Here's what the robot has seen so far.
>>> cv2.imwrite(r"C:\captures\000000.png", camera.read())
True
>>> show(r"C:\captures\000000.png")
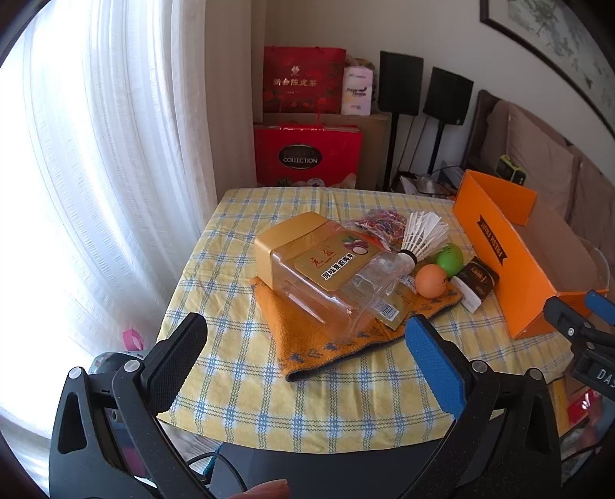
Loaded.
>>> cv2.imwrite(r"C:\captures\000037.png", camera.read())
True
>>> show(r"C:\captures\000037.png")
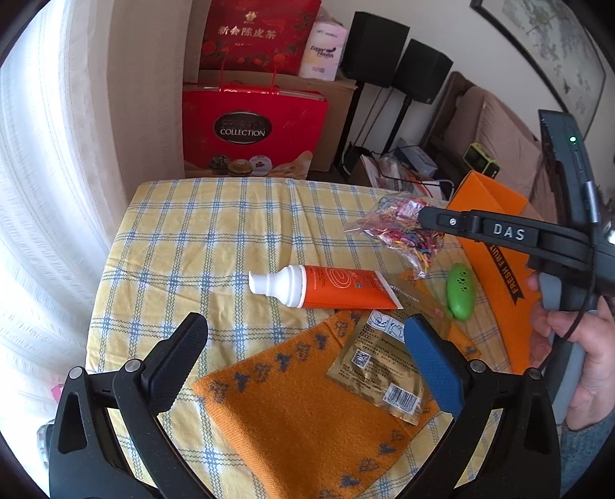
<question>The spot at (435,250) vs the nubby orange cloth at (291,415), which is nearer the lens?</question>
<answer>The nubby orange cloth at (291,415).</answer>
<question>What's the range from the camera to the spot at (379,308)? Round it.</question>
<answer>Approximately 0.18 metres.</answer>
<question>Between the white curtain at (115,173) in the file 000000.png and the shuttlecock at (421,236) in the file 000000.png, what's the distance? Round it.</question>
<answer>About 0.44 metres, straight-line.</answer>
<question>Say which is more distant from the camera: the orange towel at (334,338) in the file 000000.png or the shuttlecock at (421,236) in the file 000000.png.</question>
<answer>It would be the shuttlecock.</answer>
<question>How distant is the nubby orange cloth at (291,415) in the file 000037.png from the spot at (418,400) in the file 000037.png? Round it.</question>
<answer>roughly 0.10 metres</answer>
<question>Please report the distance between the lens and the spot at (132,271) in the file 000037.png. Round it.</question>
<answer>0.17 metres, roughly.</answer>
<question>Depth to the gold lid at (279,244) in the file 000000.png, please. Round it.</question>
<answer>The camera is 0.22 metres from the gold lid at (279,244) in the file 000000.png.</answer>
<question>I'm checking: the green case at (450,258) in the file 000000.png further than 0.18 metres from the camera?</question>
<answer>Yep</answer>
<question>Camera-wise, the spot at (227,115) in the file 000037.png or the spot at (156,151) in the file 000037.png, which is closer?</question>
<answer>Pretty sure it's the spot at (156,151) in the file 000037.png.</answer>
